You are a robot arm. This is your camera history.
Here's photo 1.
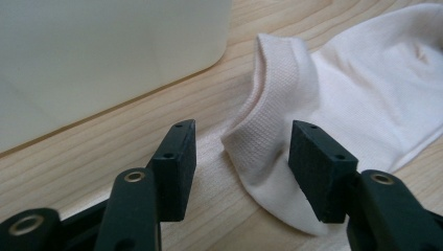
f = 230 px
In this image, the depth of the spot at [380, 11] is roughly 196mm.
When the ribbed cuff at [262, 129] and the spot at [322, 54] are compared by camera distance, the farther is the spot at [322, 54].
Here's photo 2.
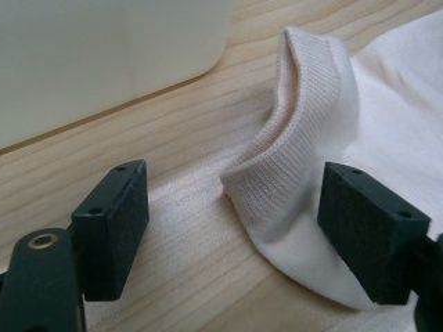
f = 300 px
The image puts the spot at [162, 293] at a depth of 93mm.
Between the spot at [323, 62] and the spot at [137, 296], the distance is 97mm.
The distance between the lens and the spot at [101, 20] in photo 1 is 86mm.
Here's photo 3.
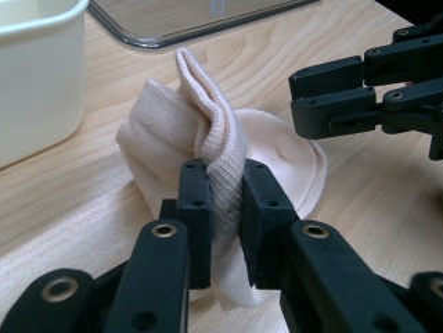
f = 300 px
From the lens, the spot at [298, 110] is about 164mm away.
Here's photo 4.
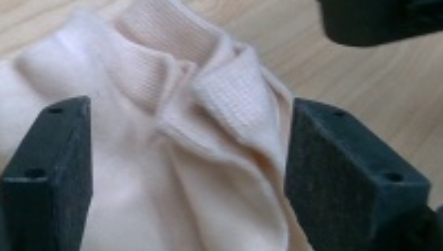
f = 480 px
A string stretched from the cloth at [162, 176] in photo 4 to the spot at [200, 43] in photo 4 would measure 43mm.
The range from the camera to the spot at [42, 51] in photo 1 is 83mm.
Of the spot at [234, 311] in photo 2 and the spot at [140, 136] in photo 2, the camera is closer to the spot at [234, 311] in photo 2.
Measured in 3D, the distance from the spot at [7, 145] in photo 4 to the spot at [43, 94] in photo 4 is 15mm.
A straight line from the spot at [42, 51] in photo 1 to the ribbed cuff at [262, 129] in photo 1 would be 88mm long.
